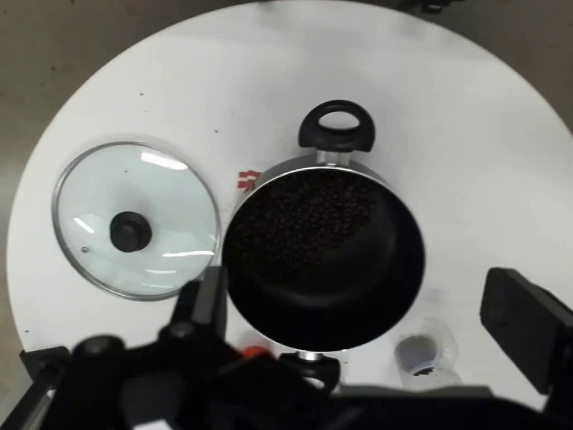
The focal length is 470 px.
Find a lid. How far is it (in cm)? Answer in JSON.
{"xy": [131, 226], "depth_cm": 62.9}
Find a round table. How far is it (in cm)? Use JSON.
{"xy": [494, 166], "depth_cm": 61.9}
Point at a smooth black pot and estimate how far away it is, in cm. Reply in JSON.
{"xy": [351, 275], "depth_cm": 66.1}
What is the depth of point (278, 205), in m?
0.636
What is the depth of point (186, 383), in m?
0.110
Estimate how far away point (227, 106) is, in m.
0.616
